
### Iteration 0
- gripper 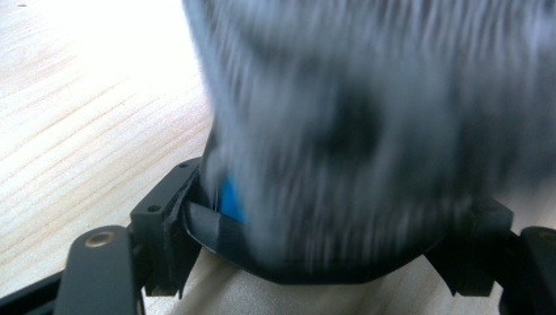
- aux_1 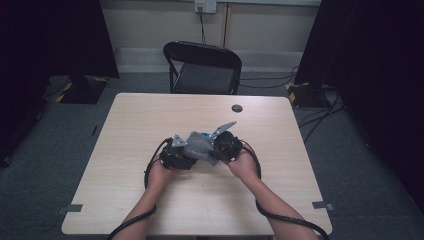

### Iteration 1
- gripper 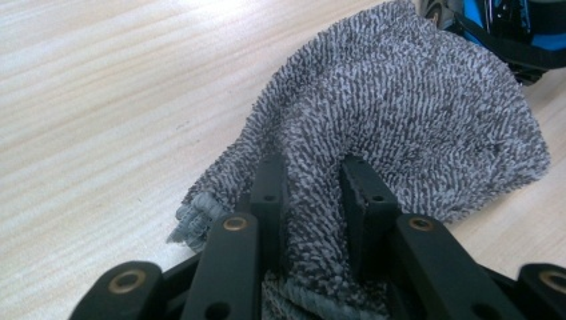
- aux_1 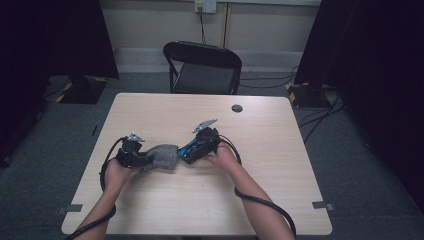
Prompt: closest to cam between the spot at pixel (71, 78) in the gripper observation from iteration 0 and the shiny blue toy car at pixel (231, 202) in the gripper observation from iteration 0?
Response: the shiny blue toy car at pixel (231, 202) in the gripper observation from iteration 0

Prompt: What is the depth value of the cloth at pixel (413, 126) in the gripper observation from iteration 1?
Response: about 9.7 centimetres

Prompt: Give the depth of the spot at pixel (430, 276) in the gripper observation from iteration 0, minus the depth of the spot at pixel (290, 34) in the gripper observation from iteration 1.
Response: -6.7 centimetres

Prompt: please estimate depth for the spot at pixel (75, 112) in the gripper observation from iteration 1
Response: about 13.5 centimetres

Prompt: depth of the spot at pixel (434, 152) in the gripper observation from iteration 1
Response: about 9.9 centimetres

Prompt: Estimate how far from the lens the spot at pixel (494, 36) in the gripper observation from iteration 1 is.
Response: about 12.9 centimetres

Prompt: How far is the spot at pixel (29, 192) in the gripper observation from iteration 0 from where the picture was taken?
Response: about 10.9 centimetres

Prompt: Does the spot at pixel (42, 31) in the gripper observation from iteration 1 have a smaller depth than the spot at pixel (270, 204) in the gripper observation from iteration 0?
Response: no

